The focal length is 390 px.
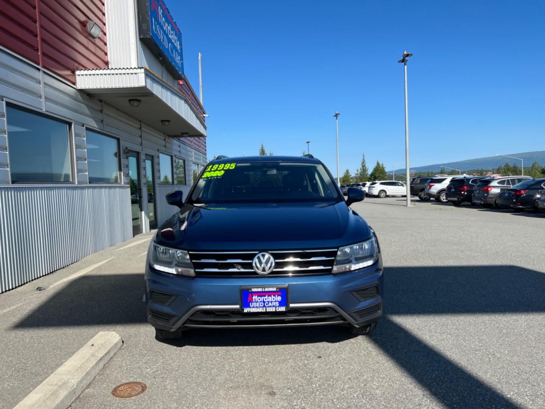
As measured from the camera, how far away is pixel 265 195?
165 inches

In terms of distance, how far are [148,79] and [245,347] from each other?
6.17 m

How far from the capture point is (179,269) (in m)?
2.88

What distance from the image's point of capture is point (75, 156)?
292 inches

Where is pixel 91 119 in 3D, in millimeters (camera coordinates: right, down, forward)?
(-3746, -1746, 8141)

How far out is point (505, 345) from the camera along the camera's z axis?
324 centimetres

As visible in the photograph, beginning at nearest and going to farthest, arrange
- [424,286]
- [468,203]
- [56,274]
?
[424,286] → [56,274] → [468,203]

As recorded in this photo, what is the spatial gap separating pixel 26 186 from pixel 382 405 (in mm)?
5631

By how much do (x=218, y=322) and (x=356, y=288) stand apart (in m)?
1.02

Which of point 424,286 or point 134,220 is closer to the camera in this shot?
point 424,286

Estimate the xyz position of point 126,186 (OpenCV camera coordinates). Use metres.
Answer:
(-3.67, -0.44, 9.91)

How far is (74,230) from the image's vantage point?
712 cm

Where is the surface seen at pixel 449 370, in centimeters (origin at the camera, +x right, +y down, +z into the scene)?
(128, 120, 284)

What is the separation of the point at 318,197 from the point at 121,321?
2370 millimetres

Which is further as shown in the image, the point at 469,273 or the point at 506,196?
the point at 506,196

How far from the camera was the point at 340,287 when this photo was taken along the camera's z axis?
281 centimetres

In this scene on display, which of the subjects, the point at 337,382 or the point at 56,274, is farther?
the point at 56,274

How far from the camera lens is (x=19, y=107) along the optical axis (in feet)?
19.1

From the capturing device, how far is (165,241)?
10.1 feet

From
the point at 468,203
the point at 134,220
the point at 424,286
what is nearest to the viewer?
the point at 424,286

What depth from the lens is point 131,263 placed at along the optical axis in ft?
22.6

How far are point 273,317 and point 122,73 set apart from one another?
648 cm

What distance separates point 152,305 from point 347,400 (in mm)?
1531
